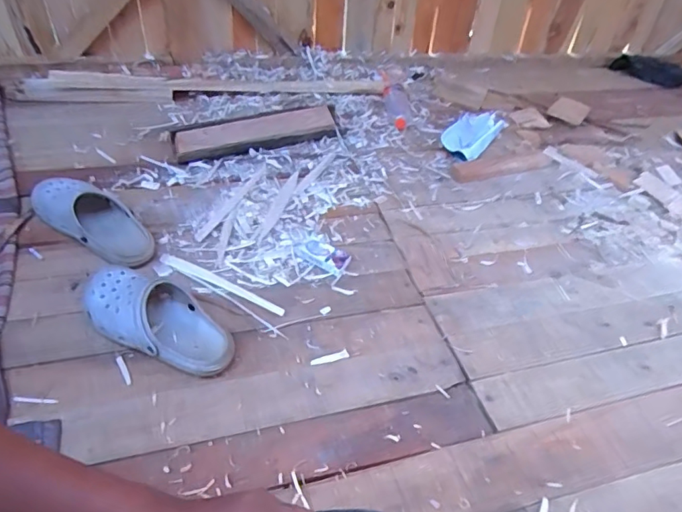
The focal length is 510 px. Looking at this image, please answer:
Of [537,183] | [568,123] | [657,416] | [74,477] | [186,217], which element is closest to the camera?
[74,477]

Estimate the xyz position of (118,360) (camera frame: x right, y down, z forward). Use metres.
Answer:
(-0.345, 0.162, 0.778)

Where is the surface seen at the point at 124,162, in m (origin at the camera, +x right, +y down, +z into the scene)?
(-0.488, -0.212, 1.134)

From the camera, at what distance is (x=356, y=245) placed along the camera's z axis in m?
1.038

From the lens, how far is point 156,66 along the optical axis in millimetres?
1368

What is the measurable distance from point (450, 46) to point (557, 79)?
0.377 m

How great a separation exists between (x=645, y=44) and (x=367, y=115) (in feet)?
3.979

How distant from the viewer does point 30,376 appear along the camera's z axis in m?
0.742

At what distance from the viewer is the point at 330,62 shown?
5.004 feet

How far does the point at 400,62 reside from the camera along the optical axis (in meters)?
1.590

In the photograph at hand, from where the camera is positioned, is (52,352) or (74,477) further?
(52,352)

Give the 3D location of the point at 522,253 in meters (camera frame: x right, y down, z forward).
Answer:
(0.385, -0.006, 1.092)

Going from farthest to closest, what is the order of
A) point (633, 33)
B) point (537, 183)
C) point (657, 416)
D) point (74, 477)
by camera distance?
point (633, 33) > point (537, 183) > point (657, 416) > point (74, 477)

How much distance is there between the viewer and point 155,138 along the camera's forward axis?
3.922ft

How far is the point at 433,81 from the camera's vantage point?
1.567 m

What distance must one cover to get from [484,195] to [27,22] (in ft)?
4.026

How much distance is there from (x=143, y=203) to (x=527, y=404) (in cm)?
81.2

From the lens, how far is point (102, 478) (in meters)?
0.384

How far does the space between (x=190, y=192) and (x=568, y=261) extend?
32.03 inches

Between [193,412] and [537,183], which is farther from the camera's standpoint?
[537,183]

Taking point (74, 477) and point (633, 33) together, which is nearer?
point (74, 477)

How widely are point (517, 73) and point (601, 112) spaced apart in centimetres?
30.2

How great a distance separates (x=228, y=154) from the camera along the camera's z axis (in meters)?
1.164
